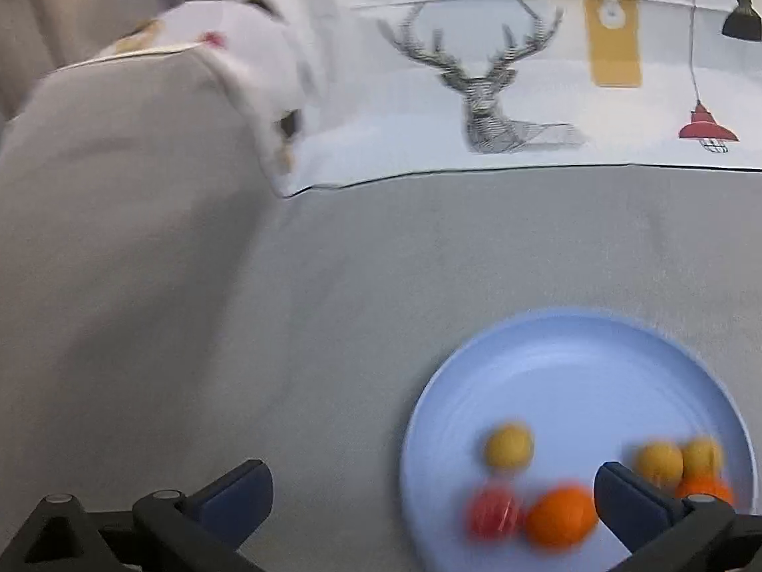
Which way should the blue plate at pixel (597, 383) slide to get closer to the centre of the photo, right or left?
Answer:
left
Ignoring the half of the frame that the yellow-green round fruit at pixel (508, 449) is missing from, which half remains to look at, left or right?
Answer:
right
